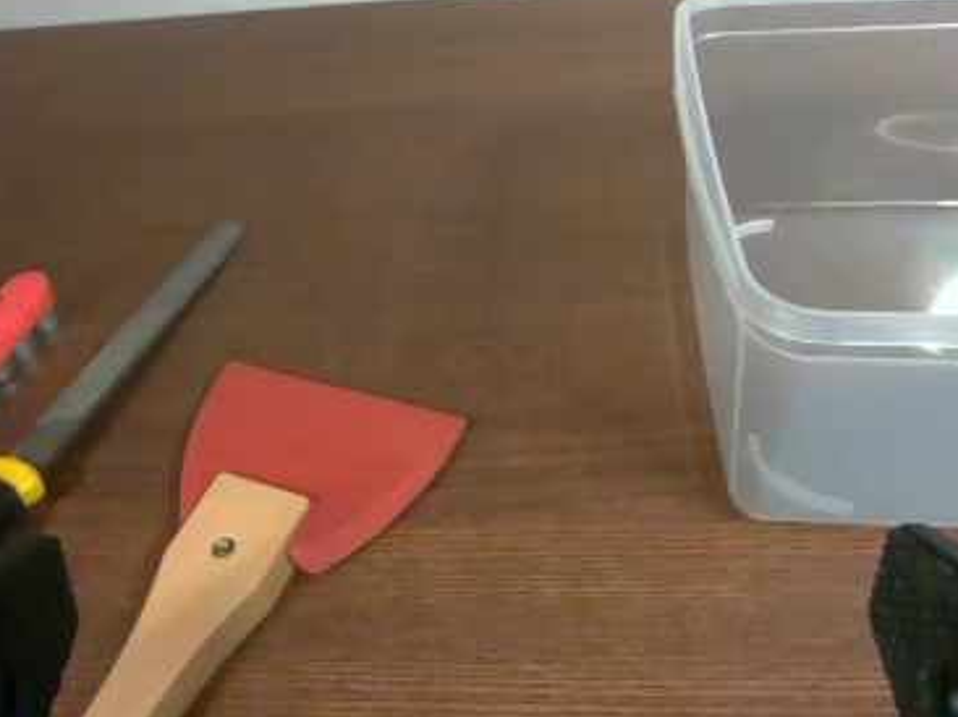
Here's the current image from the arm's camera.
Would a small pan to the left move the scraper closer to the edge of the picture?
no

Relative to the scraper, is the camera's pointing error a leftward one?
no

